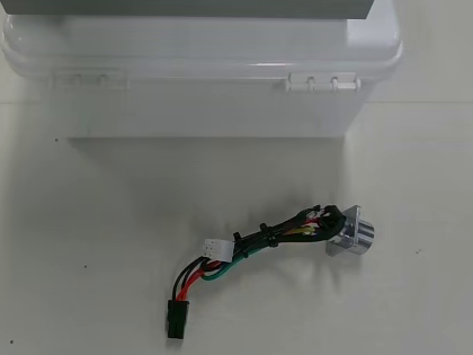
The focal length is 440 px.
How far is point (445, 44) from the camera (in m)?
0.438
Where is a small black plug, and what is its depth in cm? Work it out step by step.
Pixel: (177, 313)
Opposite edges: (175, 339), (178, 302)
Apparent size = sqrt((178 - 175)**2 + (339 - 302)**2) = 37 px
Real size ~ 2.5 cm
Distance from the camera = focal length * real size / apparent size = 440 * 2.5 / 37 = 29.7 cm
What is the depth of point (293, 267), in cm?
33.2
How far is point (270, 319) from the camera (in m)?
0.315
